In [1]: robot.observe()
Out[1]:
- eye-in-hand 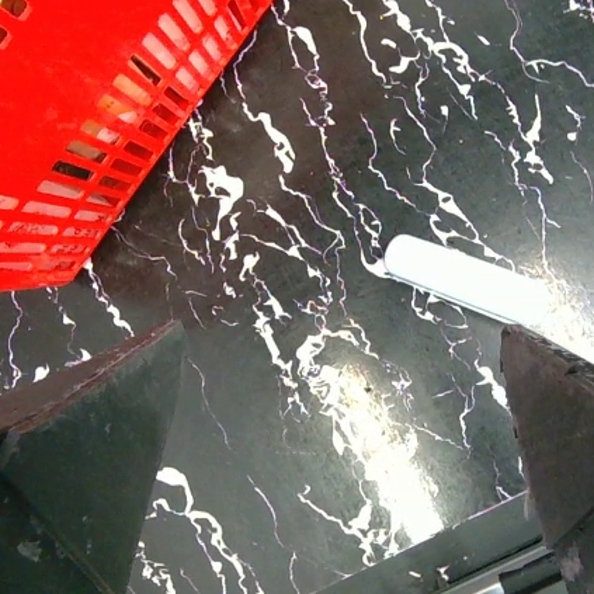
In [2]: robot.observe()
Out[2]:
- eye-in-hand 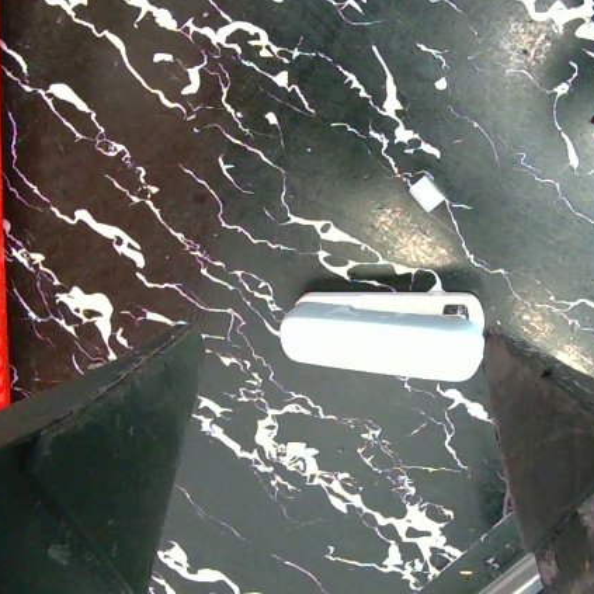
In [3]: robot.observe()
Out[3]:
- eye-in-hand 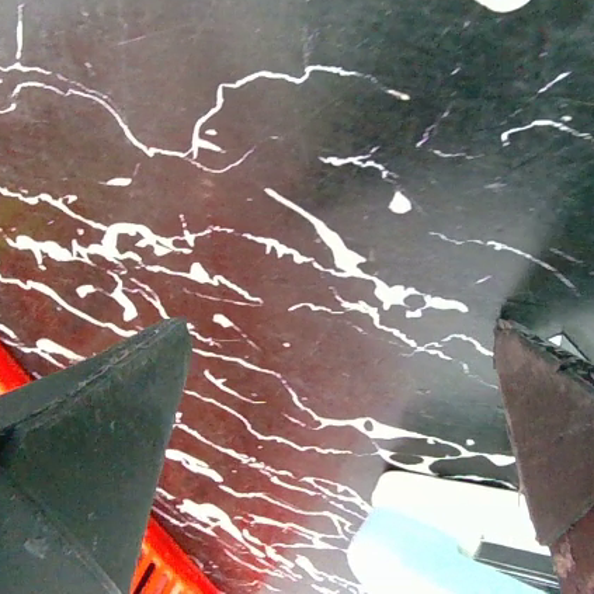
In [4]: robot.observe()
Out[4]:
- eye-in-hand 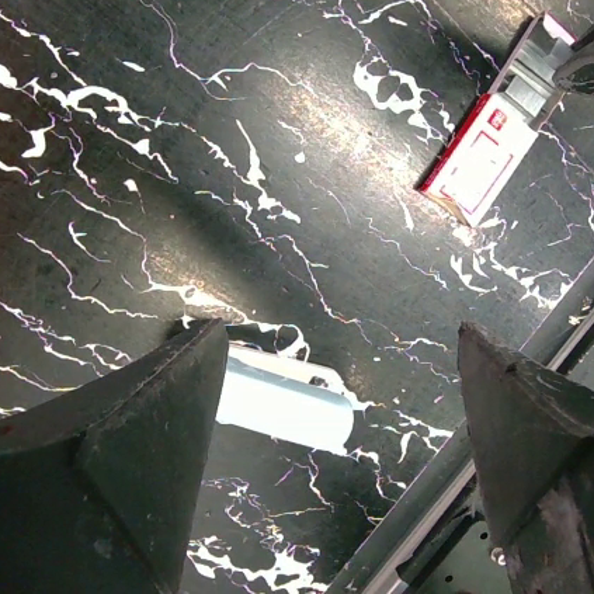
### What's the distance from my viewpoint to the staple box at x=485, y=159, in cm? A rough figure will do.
32 cm

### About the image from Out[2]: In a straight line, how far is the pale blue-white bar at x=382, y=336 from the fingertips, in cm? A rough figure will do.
12 cm

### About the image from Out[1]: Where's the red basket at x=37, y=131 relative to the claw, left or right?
left

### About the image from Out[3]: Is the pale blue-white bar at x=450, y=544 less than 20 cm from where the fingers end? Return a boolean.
true

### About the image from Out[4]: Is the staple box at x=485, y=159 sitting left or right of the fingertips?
right

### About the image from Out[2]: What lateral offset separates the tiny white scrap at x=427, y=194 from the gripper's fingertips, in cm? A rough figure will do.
right by 4 cm

